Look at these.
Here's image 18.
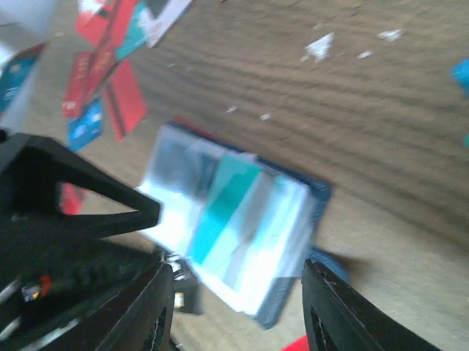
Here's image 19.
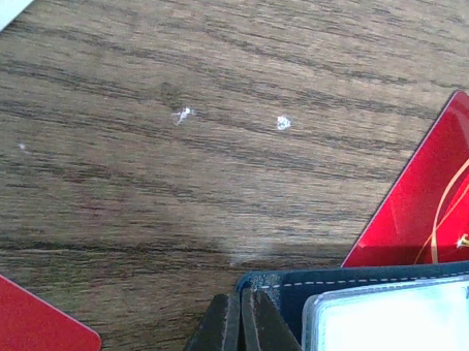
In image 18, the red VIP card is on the left.
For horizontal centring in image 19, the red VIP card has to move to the left.
